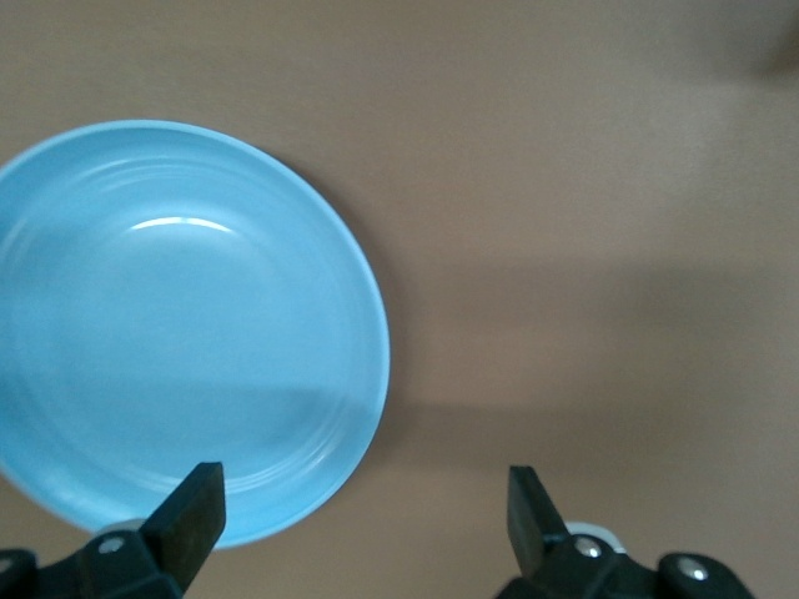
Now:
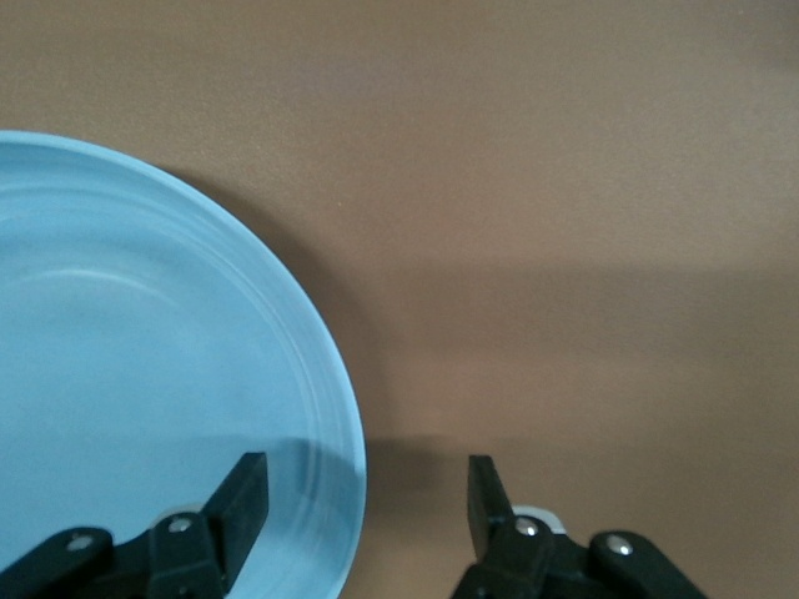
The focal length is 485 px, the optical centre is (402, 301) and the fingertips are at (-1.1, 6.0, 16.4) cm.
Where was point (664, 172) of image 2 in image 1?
[598, 167]
